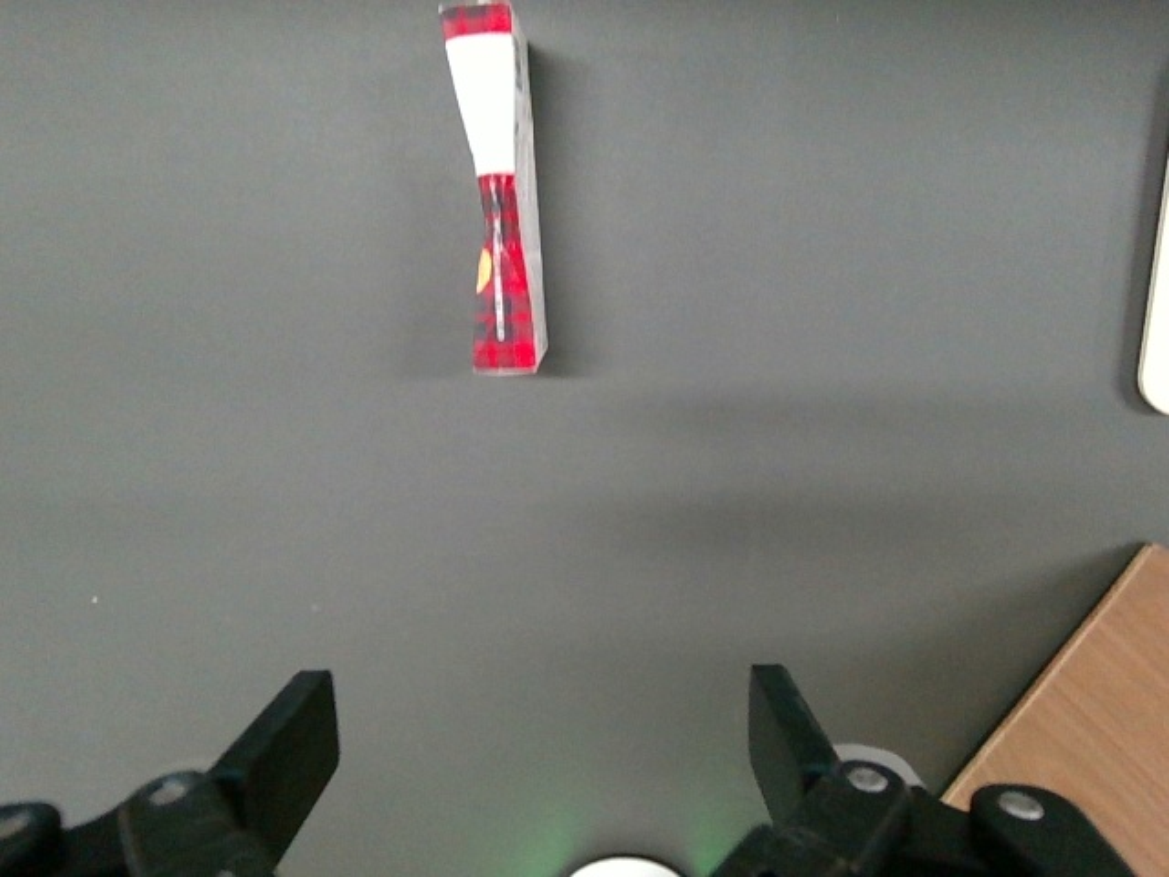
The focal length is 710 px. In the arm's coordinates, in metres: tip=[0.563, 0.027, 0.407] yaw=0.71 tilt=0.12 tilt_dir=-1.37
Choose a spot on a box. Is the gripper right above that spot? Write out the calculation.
Box: at (499, 183)
Where the gripper would land: (601, 376)
Error right in the picture ≈ -0.055 m
Error up in the picture ≈ 0.131 m
Picture right, in the arm's axes = (cos(yaw), sin(yaw)) = (cos(0.71), sin(0.71)) = (0.758, 0.652)
Picture up, in the arm's axes = (-sin(yaw), cos(yaw)) = (-0.652, 0.758)
Move = error right × picture right + error up × picture up = -0.055 × (0.758, 0.652) + 0.131 × (-0.652, 0.758) = (-0.127, 0.063) m
Target = tip + move = (0.563, 0.027) + (-0.127, 0.063) = (0.436, 0.090) m
Length of the move = √((-0.127)² + 0.063²) = 0.142 m
Lined up (within 0.02 m)? 0.142 ≥ 0.02, so no
